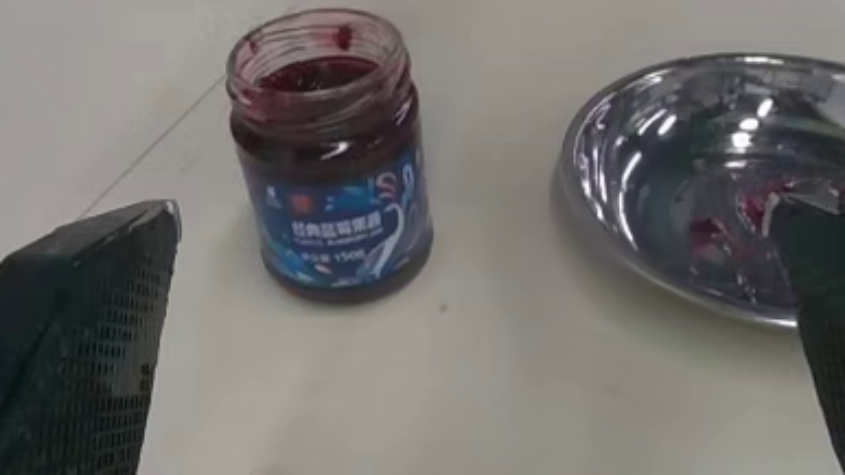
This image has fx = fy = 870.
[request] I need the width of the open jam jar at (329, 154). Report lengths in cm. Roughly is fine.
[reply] 5 centimeters.
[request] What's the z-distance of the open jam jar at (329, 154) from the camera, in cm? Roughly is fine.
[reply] 23 centimeters.
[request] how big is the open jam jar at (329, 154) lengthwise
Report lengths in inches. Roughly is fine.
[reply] 3 inches.
